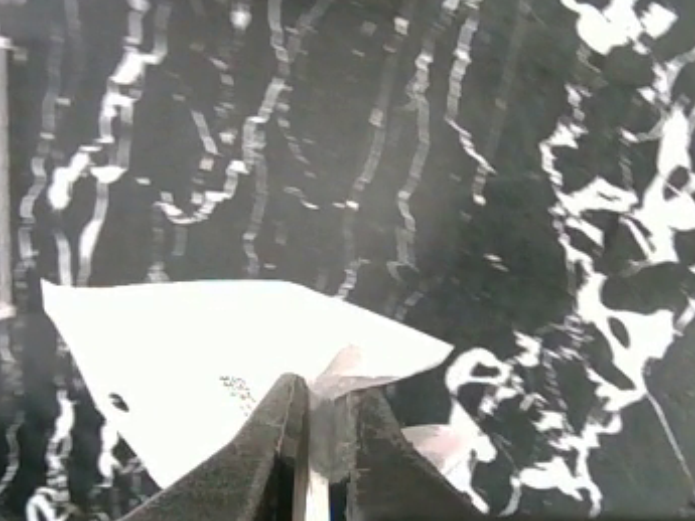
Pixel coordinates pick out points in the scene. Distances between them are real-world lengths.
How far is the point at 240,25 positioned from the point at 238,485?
0.245m

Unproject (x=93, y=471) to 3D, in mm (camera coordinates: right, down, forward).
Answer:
(-117, 98, 403)

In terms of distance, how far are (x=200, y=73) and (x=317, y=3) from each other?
6.0 cm

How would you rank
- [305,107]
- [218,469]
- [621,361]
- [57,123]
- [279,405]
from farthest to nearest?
[57,123]
[305,107]
[621,361]
[279,405]
[218,469]

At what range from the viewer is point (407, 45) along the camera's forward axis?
0.880 feet

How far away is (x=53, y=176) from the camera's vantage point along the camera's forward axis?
0.393 metres

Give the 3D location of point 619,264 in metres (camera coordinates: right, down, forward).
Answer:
(0.073, 0.001, 0.234)

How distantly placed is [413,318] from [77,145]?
0.182 meters

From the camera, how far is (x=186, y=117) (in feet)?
1.093

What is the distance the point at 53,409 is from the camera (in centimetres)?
41.7

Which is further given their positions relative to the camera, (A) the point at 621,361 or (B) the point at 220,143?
(B) the point at 220,143

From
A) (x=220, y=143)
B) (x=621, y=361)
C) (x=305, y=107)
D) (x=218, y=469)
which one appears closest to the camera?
(x=218, y=469)

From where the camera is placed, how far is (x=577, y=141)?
0.238 metres

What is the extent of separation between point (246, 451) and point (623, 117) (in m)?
0.164

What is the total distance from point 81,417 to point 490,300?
22.6 centimetres

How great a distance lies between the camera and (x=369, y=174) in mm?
283

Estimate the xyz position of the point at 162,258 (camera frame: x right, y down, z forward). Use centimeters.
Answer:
(-7.4, -0.1, 35.3)

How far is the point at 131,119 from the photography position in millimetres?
353

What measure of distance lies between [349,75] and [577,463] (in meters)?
0.140

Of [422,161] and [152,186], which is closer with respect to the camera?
[422,161]

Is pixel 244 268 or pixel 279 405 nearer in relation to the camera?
pixel 279 405

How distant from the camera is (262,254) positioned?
0.318m

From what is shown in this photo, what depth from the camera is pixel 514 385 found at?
0.259 m
